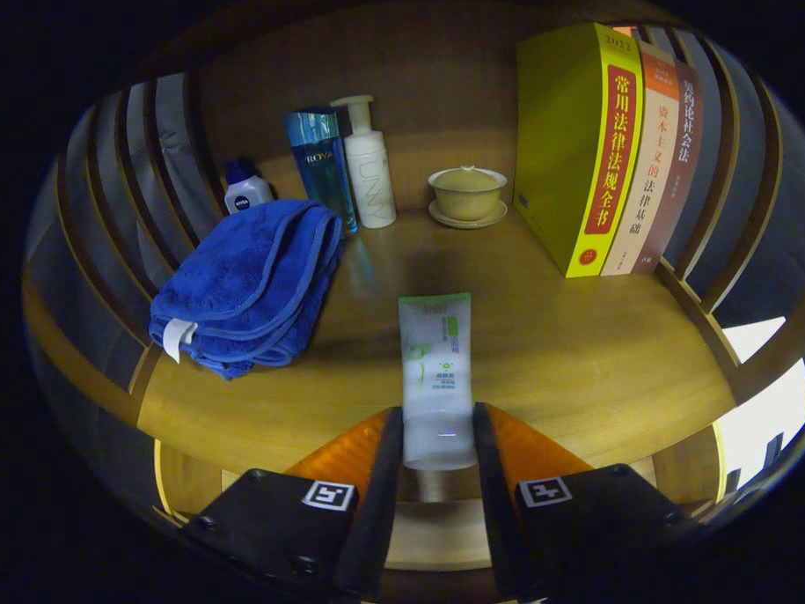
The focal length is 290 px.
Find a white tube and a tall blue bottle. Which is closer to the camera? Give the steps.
White tube: pixel (436, 417), depth ~ 12.7 cm
Tall blue bottle: pixel (311, 122), depth ~ 20.1 cm
Depths: 12.7 < 20.1
Closer: white tube
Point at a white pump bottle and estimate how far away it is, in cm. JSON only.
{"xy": [366, 156], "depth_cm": 26.0}
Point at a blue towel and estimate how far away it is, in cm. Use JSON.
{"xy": [245, 288], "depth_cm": 17.5}
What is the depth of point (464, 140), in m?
0.292
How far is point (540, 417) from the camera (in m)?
0.154
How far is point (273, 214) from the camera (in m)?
0.206
